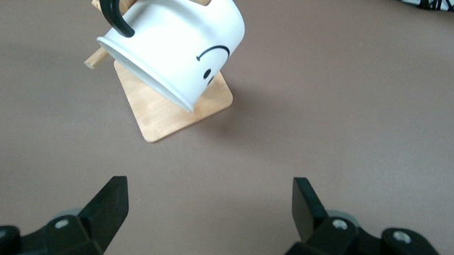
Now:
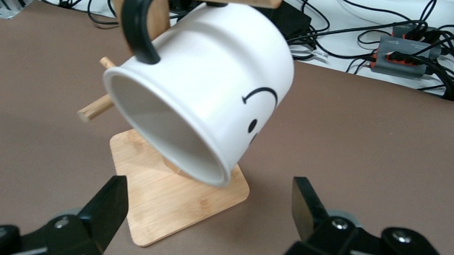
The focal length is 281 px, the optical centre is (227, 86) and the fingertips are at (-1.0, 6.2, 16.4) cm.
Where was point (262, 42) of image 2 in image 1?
[214, 9]
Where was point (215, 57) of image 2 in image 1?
[175, 28]
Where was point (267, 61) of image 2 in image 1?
[219, 24]
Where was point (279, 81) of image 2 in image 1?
[230, 37]
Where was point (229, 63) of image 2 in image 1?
[186, 31]
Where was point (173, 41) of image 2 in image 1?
[143, 14]
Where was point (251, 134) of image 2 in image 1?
[207, 78]
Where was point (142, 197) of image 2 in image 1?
[147, 107]
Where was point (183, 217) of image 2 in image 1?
[181, 120]
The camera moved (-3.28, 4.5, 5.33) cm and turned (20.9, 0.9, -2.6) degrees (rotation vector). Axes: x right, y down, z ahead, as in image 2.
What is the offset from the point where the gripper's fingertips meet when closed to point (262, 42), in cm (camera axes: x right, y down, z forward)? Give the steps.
Same point in image 1: (214, 9)
Lens distortion: small
Without the rotation = (214, 9) rotated by (-20.9, -0.9, 2.6) degrees = (211, 113)
Parallax in y = 113 - 42 = 71 px
Pixels from centre = 113 - 86 = 27 px
Depth = (focal length · move down - pixels from centre · move ahead) / parallax = (281 · 4.5 - 27 · 5.33) / 71 = (1264.5 - 143.91) / 71 = 1120.59 / 71 = 15.8 cm
Right of the camera = (x - centre x) · depth / focal length = (262 - 227) · 15.8 / 281 = 2.0 cm
Down from the camera = (y - centre y) · depth / focal length = (42 - 86) · 15.8 / 281 = -2.5 cm
Offset = (right, down, depth) - fingertips = (2.0, -2.5, 15.8) - (-1.0, 6.2, 16.4) = (3.0, -8.7, -0.6) cm
Is that point where the fingertips would close? no
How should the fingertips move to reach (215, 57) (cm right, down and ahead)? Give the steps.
Same point in image 1: (175, 28)
Lens distortion: small
Without the rotation = (175, 28) rotated by (-20.9, -0.9, 2.6) degrees = (171, 129)
Parallax in y = 129 - 57 = 72 px
Pixels from centre = 129 - 86 = 43 px
Depth = (focal length · move down - pixels from centre · move ahead) / parallax = (281 · 4.5 - 43 · 5.33) / 72 = (1264.5 - 229.19) / 72 = 1035.31 / 72 = 14.4 cm
Right of the camera = (x - centre x) · depth / focal length = (215 - 227) · 14.4 / 281 = -0.6 cm
Down from the camera = (y - centre y) · depth / focal length = (57 - 86) · 14.4 / 281 = -1.5 cm
Offset = (right, down, depth) - fingertips = (-0.6, -1.5, 14.4) - (-1.0, 6.2, 16.4) = (0.4, -7.7, -2.0) cm
Is that point where the fingertips would close? no
